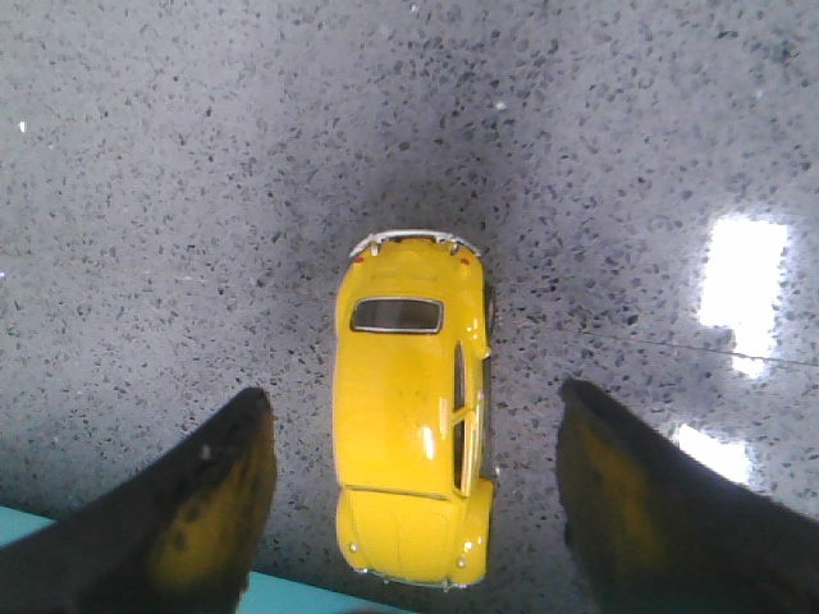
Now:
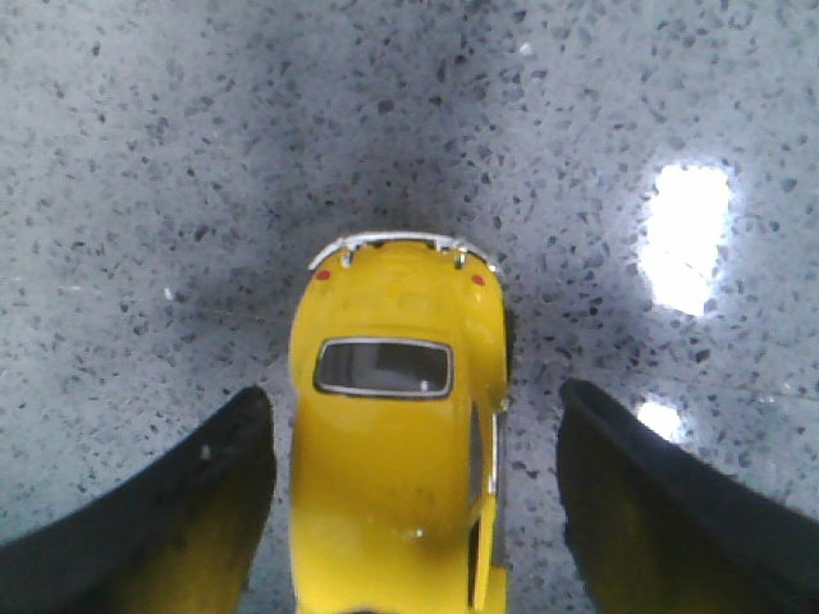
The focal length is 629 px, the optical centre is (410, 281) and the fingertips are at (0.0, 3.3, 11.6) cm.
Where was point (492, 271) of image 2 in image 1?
[476, 256]
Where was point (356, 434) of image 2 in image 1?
[377, 356]
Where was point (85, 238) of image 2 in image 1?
[195, 242]
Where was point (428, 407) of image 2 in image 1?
[424, 339]
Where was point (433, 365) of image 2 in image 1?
[429, 313]
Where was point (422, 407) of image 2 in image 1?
[421, 339]
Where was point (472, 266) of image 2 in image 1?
[462, 253]
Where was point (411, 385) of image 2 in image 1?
[414, 325]
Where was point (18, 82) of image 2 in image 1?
[154, 135]
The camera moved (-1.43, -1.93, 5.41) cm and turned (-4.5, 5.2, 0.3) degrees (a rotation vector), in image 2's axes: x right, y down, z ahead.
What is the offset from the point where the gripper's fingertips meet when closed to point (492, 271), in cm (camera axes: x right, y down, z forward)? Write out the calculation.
Same point in image 1: (476, 256)
Lens distortion: small
Without the rotation = (476, 256) rotated by (4.5, -5.2, -0.3) degrees = (419, 206)
Parallax in x = 419 − 492 = -73 px
Pixels from centre = 419 − 410 = 9 px
Depth = (focal length × move right − pixels from centre × move ahead) ÷ parallax = (629 × (-1.43) − 9 × 5.41) ÷ (-73) = (-899.47 − 48.69) ÷ (-73) = -948.16 ÷ (-73) = 13.0 cm
Right of the camera = (x − centre x) × depth ÷ focal length = (492 − 410) × 13.0 ÷ 629 = 1.7 cm
Down from the camera = (y − centre y) × depth ÷ focal length = (271 − 281) × 13.0 ÷ 629 = -0.2 cm
Offset = (right, down, depth) − fingertips = (1.7, -0.2, 13.0) − (0.0, 3.3, 11.6) = (1.7, -3.5, 1.4) cm
Between the fingers? no
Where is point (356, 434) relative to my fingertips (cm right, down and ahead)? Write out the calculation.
Same point in image 1: (377, 356)
Lens distortion: small
Without the rotation = (377, 356) rotated by (4.5, -5.2, -0.3) degrees = (320, 307)
Parallax in y = 307 − 434 = -127 px
Pixels from centre = 307 − 281 = 26 px
Depth = (focal length × move down − pixels from centre × move ahead) ÷ parallax = (629 × (-1.93) − 26 × 5.41) ÷ (-127) = (-1213.97 − 140.66) ÷ (-127) = -1354.63 ÷ (-127) = 10.7 cm
Right of the camera = (x − centre x) × depth ÷ focal length = (356 − 410) × 10.7 ÷ 629 = -0.9 cm
Down from the camera = (y − centre y) × depth ÷ focal length = (434 − 281) × 10.7 ÷ 629 = 2.6 cm
Offset = (right, down, depth) − fingertips = (-0.9, 2.6, 10.7) − (0.0, 3.3, 11.6) = (-0.9, -0.7, -0.9) cm
Between the fingers? maybe
